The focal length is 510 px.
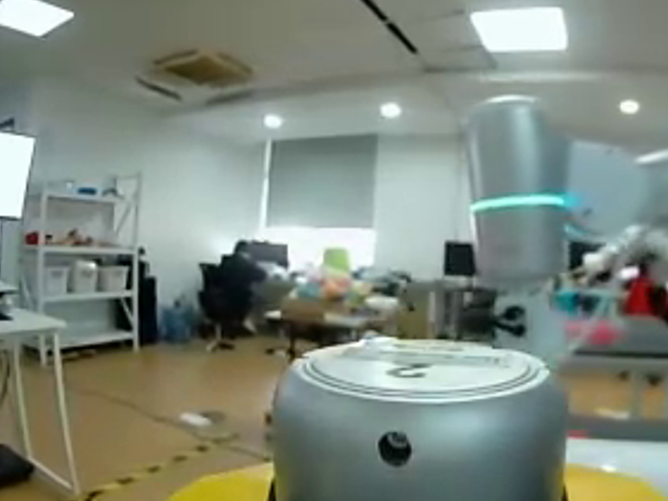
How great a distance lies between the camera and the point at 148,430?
260.5 centimetres

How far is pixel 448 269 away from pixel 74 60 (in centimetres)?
394.8

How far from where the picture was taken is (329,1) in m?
2.963

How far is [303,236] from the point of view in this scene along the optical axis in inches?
220.68

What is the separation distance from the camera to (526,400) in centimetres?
7.2

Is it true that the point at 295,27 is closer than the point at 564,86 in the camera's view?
Yes

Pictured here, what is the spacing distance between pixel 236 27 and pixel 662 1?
287.6 cm

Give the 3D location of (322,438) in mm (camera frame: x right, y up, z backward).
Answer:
(-3, -29, -75)

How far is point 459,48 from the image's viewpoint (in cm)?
353.6

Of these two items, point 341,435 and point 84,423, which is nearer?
point 341,435

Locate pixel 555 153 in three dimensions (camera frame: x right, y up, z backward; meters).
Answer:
(0.227, 0.103, -0.481)

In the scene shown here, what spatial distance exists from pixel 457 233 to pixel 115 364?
3442 mm

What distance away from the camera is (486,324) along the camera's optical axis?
490mm

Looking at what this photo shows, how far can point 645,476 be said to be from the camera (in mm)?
506

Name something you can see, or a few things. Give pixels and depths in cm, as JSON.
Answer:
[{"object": "cylindrical metal probe", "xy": [417, 476], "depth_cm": 6.8}]

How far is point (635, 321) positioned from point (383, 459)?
7.826 feet

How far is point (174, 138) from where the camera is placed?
528.9cm

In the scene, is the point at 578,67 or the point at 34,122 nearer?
the point at 578,67
